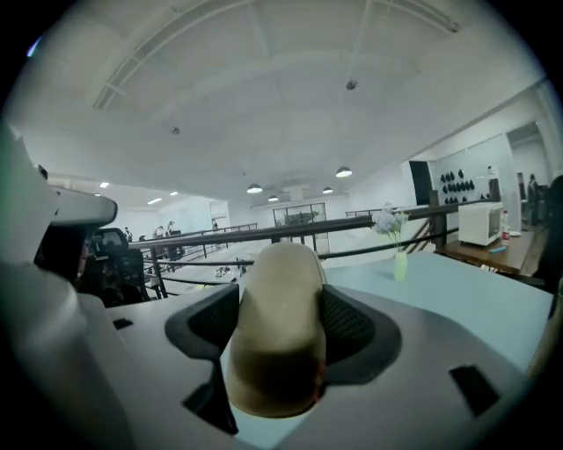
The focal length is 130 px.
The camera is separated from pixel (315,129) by 326.4 centimeters.
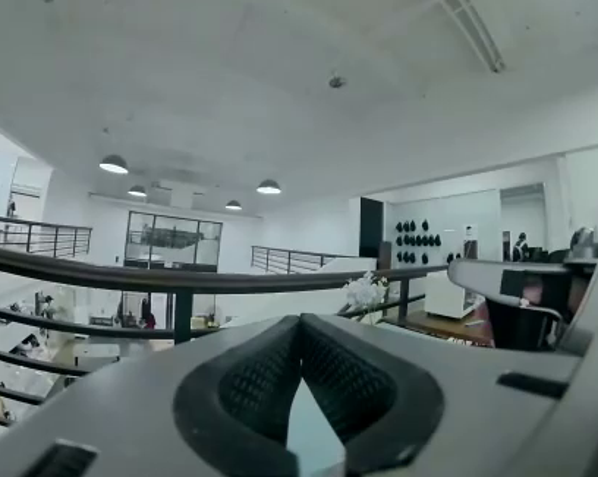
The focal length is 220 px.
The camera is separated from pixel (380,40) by 194.2 centimeters.
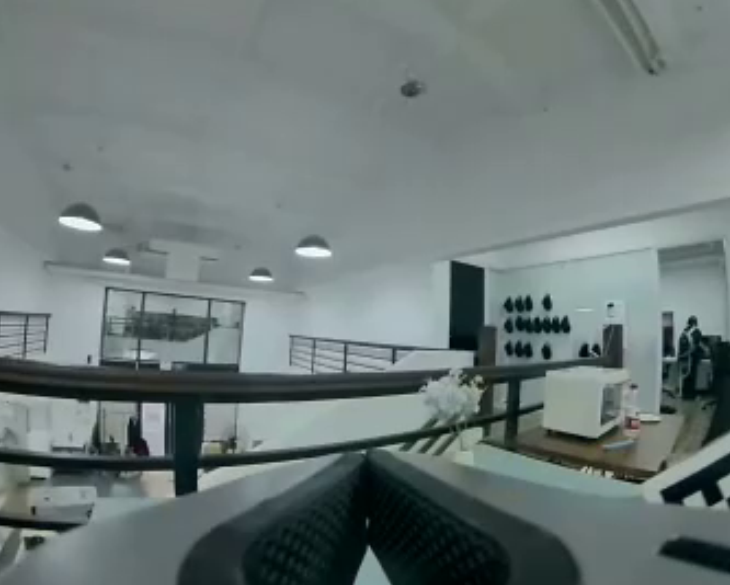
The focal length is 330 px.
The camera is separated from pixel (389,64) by 270.5 centimeters.
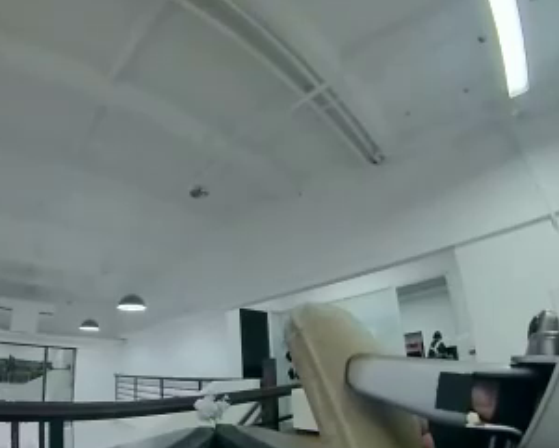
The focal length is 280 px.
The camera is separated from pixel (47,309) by 482.0 centimeters.
